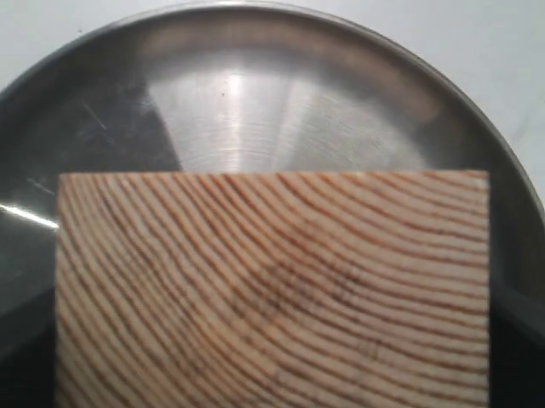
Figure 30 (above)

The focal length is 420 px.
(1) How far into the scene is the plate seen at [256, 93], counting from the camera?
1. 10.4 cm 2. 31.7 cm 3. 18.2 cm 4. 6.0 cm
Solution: 3
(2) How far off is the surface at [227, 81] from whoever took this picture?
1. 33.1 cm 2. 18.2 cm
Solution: 2
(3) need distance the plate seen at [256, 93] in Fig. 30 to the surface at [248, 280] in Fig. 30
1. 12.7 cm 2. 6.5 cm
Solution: 1
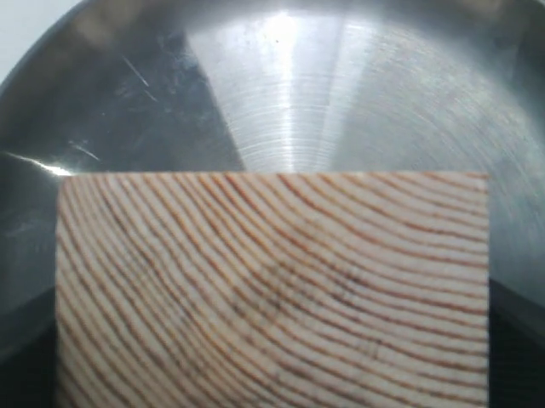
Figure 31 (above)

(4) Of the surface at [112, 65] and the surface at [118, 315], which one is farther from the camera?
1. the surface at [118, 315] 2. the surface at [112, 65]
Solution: 2
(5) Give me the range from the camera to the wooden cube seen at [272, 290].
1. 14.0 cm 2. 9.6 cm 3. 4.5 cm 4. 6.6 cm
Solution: 4
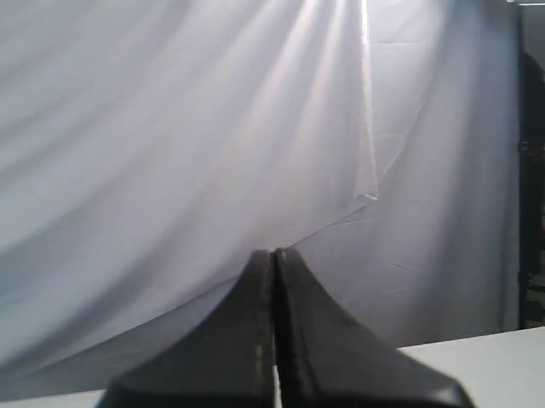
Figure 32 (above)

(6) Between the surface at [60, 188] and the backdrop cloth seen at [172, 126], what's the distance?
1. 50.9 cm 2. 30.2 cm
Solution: 2
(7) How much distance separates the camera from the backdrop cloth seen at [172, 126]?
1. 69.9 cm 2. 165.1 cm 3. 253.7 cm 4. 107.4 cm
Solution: 4
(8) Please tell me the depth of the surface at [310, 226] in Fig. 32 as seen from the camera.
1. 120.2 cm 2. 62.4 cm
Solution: 1
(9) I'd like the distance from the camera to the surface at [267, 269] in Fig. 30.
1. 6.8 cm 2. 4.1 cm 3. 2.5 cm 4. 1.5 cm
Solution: 1
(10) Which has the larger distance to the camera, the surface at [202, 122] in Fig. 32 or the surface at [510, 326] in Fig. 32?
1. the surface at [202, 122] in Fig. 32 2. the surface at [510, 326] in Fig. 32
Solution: 2
